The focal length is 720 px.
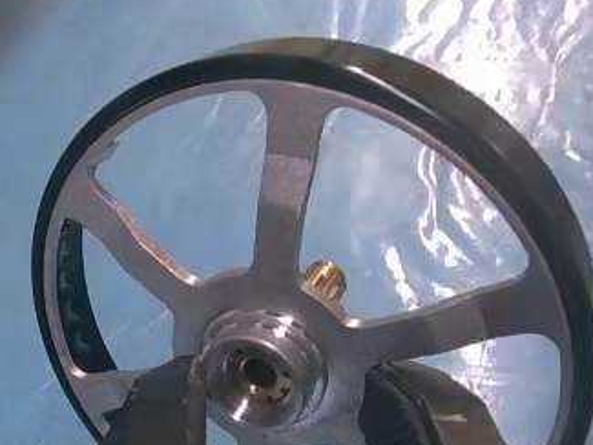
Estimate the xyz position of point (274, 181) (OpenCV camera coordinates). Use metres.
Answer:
(-0.003, -0.005, 0.096)

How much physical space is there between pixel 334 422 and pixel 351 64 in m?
0.05

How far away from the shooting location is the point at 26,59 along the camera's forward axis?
0.52 metres

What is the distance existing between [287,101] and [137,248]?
0.110 feet

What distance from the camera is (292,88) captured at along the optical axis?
9.1 centimetres

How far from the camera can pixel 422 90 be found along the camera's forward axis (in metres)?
0.09

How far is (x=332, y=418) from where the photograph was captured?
4.13 inches

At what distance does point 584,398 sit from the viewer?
9.6 cm

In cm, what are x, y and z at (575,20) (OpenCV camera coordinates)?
(17.7, -12.8, 50.0)

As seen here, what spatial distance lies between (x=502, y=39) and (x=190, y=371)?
447 millimetres

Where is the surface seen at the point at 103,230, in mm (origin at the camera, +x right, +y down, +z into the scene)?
(-29, 1, 106)

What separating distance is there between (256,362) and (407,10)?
0.46m

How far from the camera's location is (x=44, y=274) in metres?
0.11

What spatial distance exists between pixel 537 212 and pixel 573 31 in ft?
1.46

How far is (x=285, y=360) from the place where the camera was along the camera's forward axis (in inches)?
3.87

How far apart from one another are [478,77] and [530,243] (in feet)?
1.28

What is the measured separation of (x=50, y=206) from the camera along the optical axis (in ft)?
0.35

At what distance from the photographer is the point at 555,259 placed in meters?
0.09
